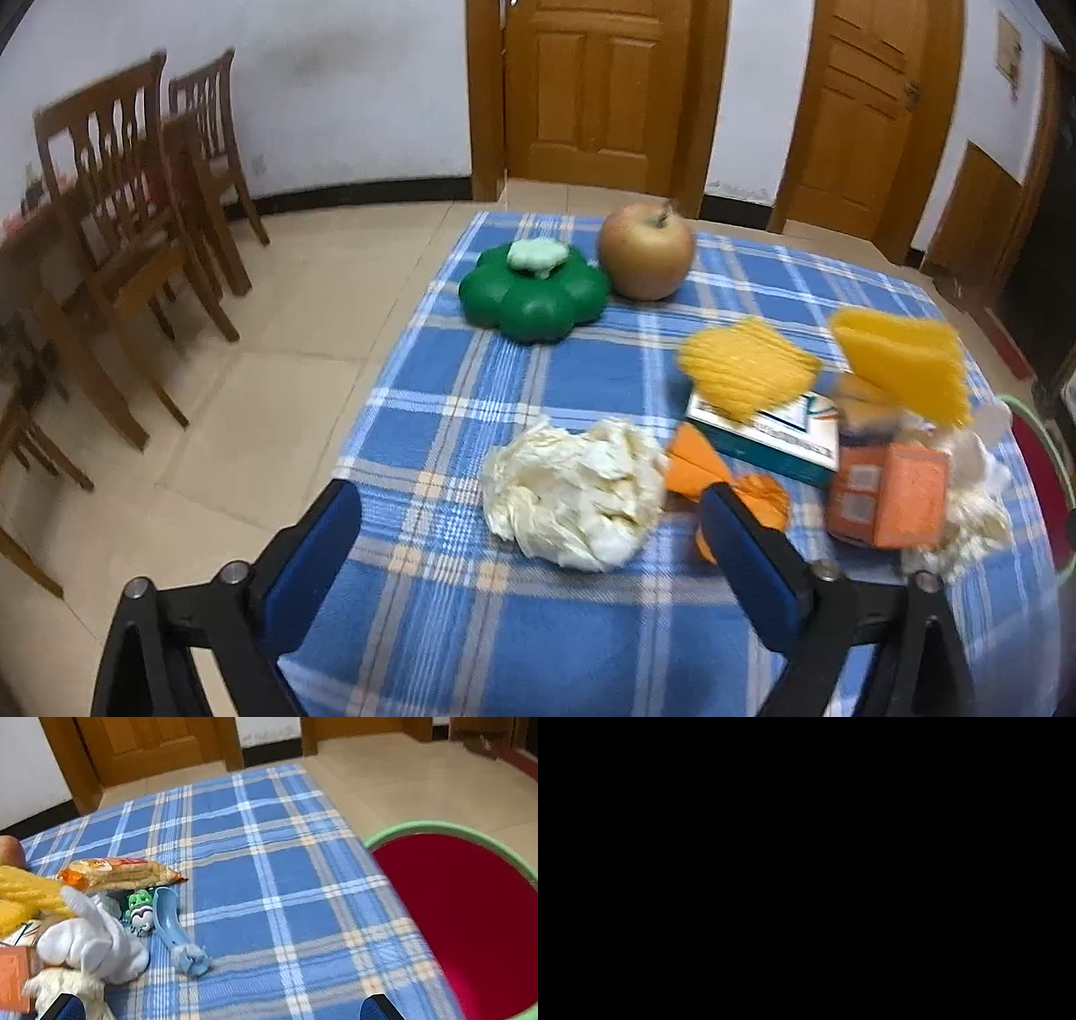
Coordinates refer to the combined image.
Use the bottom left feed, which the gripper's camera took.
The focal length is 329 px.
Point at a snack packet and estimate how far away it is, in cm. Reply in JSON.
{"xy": [121, 872], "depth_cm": 25.3}
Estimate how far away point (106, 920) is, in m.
0.203
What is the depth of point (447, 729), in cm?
166.0
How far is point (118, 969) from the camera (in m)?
0.207
